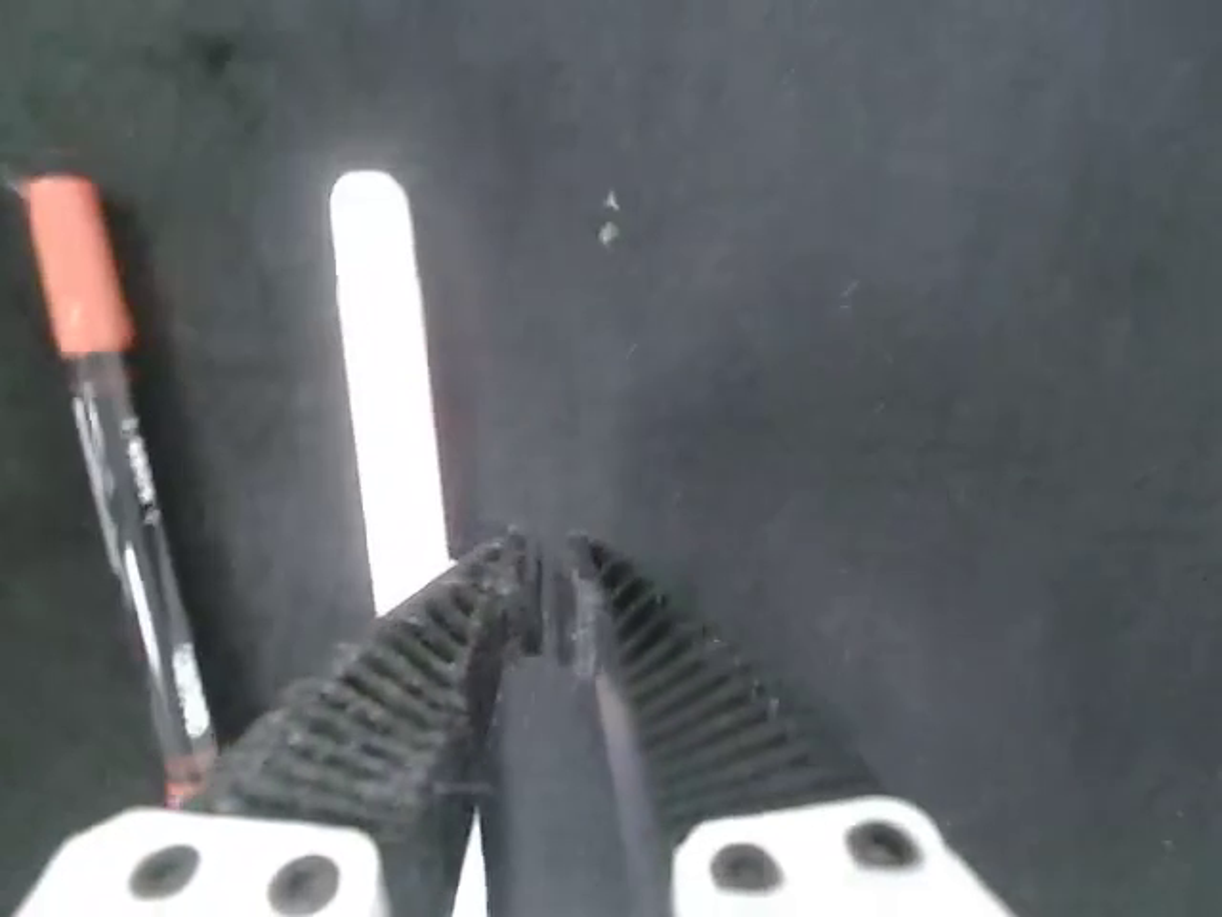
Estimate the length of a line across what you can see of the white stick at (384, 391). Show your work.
True span ≈ 1.3 cm
Opposite edges: (348, 395), (430, 386)
Span in the image = √((430 - 348)² + (395 - 386)²) = 82 px
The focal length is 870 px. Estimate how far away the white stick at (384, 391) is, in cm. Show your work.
Distance = focal length · true span / span in the image = 870 · 1.3 / 82 = 13.8 cm
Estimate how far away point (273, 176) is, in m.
0.133
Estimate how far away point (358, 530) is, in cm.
14.6
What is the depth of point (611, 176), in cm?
13.3
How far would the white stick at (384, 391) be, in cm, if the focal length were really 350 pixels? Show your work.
Distance = focal length · true span / span in the image = 350 · 1.3 / 82 = 5.5 cm
